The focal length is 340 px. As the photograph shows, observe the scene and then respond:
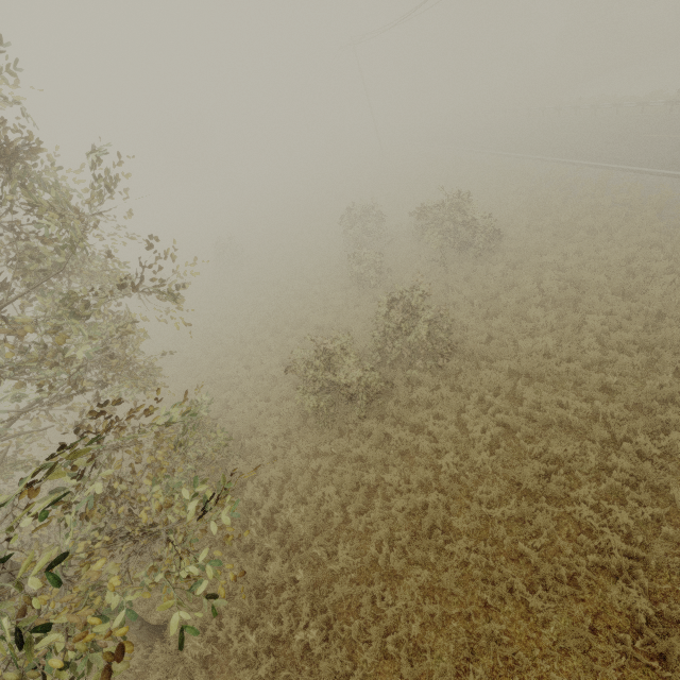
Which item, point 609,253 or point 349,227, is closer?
point 609,253

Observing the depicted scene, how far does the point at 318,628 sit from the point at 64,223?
8.93m

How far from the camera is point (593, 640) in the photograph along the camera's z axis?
5.85 m

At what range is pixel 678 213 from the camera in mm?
13773

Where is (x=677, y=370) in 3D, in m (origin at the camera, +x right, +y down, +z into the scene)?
(9.05, 0.81, 9.12)

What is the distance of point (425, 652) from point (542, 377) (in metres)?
7.71

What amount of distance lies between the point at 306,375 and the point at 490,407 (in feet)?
18.3

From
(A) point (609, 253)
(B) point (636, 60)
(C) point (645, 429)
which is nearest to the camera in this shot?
(C) point (645, 429)

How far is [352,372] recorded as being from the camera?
10.4 metres

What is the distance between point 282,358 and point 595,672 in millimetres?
13208

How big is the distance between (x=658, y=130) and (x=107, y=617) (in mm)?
30876

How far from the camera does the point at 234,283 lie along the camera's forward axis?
84.4 ft

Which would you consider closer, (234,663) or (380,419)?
(234,663)

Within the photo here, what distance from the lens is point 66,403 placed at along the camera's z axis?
7.61 meters

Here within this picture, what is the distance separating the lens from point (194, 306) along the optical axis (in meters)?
25.0

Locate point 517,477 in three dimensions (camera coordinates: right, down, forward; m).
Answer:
(4.29, 3.32, 8.20)

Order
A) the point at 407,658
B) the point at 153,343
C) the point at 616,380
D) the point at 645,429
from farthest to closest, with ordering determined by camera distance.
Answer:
the point at 153,343 → the point at 616,380 → the point at 645,429 → the point at 407,658

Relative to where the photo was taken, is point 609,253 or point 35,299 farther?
point 609,253

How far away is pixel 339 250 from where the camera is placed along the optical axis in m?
24.5
